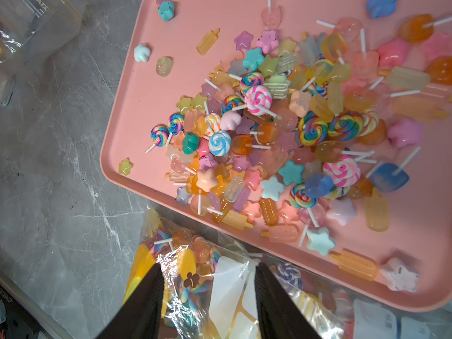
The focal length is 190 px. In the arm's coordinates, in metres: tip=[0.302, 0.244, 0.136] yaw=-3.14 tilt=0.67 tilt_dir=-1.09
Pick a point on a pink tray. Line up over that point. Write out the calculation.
Pink tray: pixel (134, 97)
Going straight down, the gripper lands at: (247, 230)
Error right in the picture ≈ -0.159 m
Error up in the picture ≈ 0.163 m
Picture right, in the arm's axes = (cos(yaw), sin(yaw)) = (cos(-3.14), sin(-3.14)) = (-1.000, -0.002)
Picture up, in the arm's axes = (-sin(yaw), cos(yaw)) = (0.002, -1.000)
Move = error right × picture right + error up × picture up = -0.159 × (-1.000, -0.002) + 0.163 × (0.002, -1.000) = (0.159, -0.163) m
Target = tip + move = (0.302, 0.244) + (0.159, -0.163) = (0.461, 0.081) m
Length of the move = √(0.159² + (-0.163)²) = 0.228 m
Lined up to begin with (within 0.02 m)? 0.228 ≥ 0.02, so no
